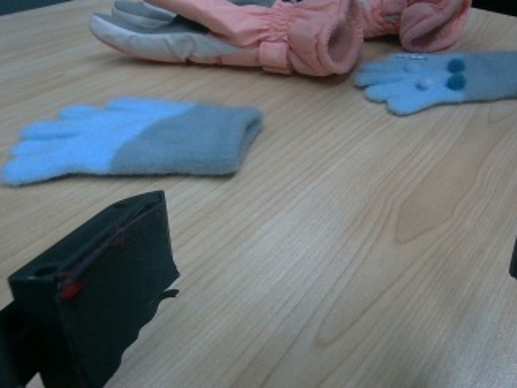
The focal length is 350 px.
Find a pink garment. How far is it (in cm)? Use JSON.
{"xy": [293, 36], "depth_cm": 24.1}
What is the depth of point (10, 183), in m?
0.178
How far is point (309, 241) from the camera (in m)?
0.157
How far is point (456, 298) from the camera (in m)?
0.138
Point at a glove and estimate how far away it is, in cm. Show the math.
Position in the image: (146, 136)
Edges: (18, 144), (257, 131)
Size in the image = sqrt((257 - 18)^2 + (144 - 131)^2) = 239 px
Physical size ≈ 13.6 cm
Depth = focal length * physical size / size in the image = 350 * 13.6 / 239 = 19.9 cm
